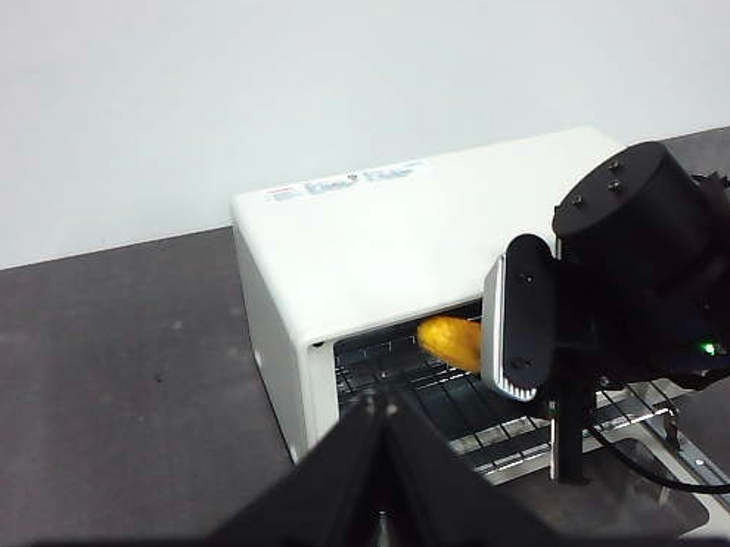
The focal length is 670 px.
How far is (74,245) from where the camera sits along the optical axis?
85.4cm

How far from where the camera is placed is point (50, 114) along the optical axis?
0.757 m

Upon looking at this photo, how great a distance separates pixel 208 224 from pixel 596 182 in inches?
26.04

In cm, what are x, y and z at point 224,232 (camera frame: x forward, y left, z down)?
(89.6, 18.6, -5.5)

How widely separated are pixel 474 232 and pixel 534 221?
0.157 feet

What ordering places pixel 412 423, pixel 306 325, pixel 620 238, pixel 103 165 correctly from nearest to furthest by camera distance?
pixel 412 423 < pixel 620 238 < pixel 306 325 < pixel 103 165

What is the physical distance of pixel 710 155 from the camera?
1.027 metres

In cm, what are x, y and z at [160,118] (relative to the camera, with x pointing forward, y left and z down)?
(79.8, 24.1, -18.3)

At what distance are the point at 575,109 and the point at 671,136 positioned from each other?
0.682 ft

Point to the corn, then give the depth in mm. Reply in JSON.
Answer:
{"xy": [453, 342], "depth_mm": 355}

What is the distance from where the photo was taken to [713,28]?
3.196 feet

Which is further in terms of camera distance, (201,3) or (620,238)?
(201,3)

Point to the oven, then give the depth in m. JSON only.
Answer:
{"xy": [385, 238], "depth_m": 0.490}

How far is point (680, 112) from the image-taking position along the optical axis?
3.429ft

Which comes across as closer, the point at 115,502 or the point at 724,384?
the point at 115,502

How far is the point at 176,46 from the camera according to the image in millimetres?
758

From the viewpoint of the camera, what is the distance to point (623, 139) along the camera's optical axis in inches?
40.99

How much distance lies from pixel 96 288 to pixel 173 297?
0.097 meters

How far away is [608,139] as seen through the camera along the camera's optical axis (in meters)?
0.613
